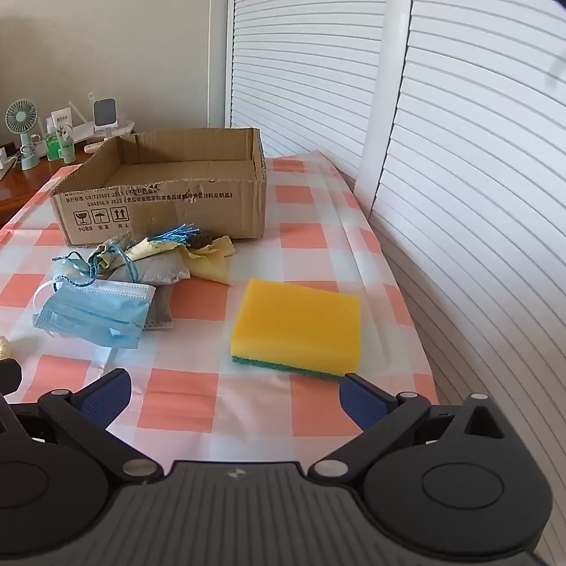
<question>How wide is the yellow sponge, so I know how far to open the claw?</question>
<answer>10 centimeters</answer>
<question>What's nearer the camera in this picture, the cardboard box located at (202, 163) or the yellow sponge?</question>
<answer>the yellow sponge</answer>
